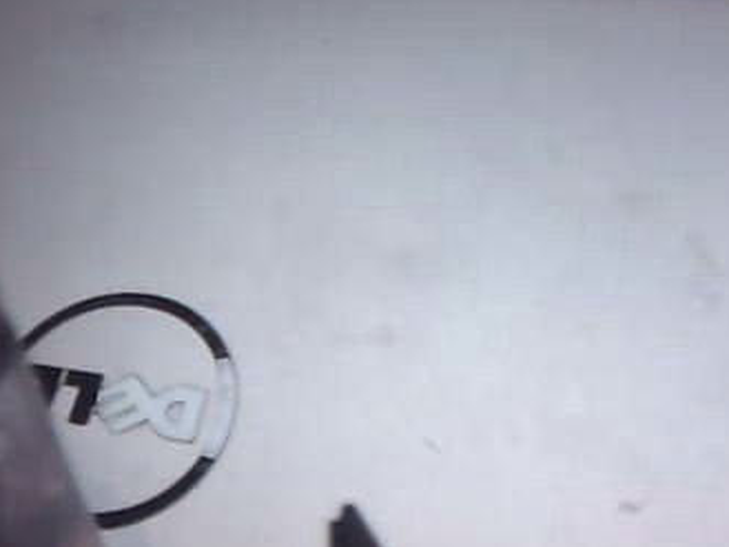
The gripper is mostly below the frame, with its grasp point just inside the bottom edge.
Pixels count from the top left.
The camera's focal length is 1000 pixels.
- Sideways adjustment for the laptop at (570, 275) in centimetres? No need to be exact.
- right by 6 cm
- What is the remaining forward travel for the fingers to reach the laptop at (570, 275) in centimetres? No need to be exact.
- 7 cm
